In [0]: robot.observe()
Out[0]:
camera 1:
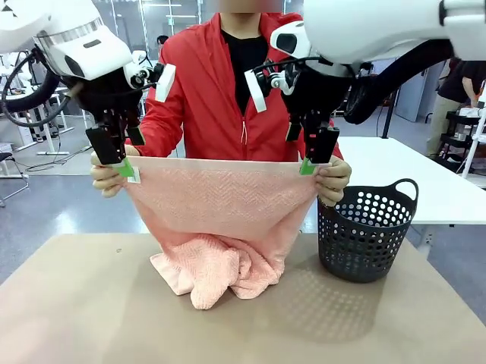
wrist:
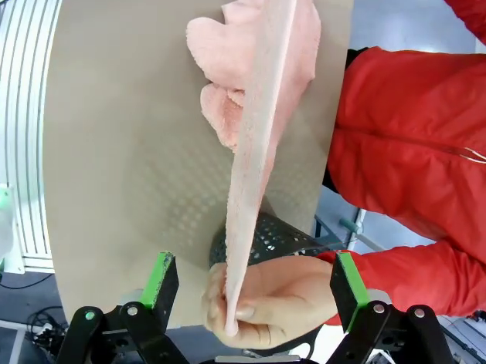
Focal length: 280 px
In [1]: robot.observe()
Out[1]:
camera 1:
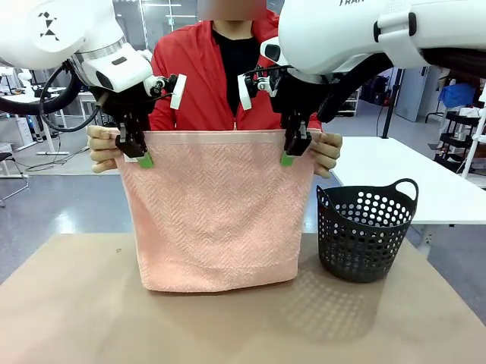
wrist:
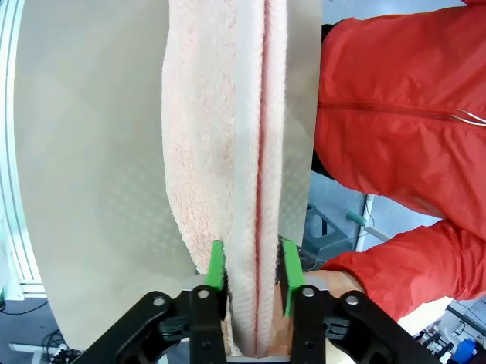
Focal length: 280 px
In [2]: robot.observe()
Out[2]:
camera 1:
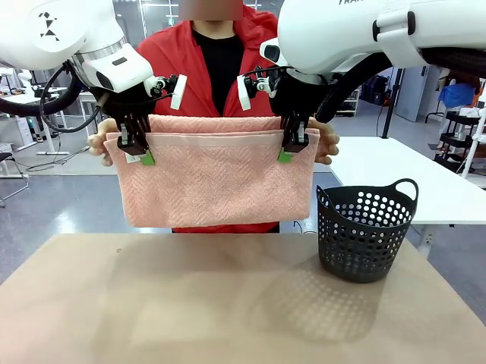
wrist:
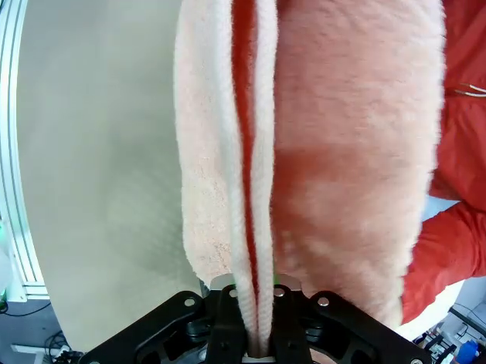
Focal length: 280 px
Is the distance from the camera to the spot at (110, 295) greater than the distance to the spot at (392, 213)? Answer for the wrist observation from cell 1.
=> Nope.
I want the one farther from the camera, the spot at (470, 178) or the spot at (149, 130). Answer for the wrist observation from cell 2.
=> spot at (149, 130)
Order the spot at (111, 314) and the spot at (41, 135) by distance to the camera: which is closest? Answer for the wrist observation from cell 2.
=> spot at (41, 135)
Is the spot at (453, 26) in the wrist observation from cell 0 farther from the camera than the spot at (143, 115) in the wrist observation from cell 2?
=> Yep.
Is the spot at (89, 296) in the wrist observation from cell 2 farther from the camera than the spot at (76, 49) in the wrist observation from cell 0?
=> Yep.
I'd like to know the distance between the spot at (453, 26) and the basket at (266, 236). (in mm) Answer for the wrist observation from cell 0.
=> 2986
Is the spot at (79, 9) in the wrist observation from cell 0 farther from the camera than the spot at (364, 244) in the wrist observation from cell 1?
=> Nope.
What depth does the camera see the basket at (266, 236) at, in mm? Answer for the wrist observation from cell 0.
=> 468
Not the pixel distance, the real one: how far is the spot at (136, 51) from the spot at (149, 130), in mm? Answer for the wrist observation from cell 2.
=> 141
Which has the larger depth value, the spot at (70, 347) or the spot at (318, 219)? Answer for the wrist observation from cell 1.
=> spot at (318, 219)
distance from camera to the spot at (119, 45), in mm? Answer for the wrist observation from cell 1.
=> 404
